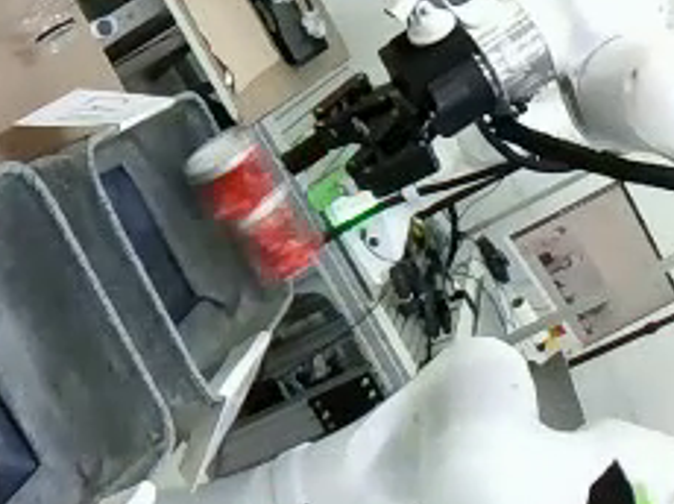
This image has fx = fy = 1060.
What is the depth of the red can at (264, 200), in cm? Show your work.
Real size ≈ 7.1 cm
Endpoints: (230, 227), (288, 182)
Size in pixels = √((288 - 230)² + (227 - 182)²) = 73 px
Depth = focal length · real size / size in pixels = 1060 · 7.1 / 73 = 103.1 cm
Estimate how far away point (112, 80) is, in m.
1.19
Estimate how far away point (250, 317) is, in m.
1.04
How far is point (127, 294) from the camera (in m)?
0.80
